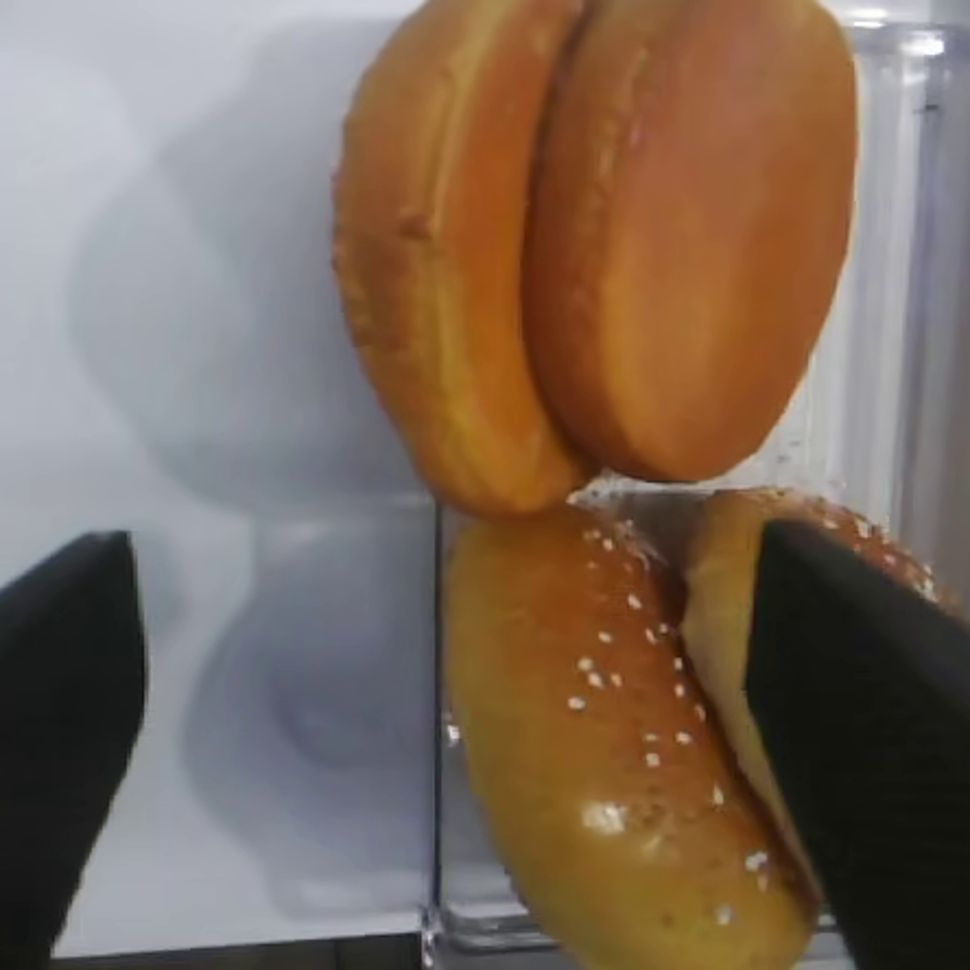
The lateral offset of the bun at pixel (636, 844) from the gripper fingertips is 2.9 cm right.
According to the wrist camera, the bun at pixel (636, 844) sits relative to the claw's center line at 5.2 cm down.
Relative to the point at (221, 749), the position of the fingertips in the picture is higher.
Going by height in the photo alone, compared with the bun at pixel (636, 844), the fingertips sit higher.
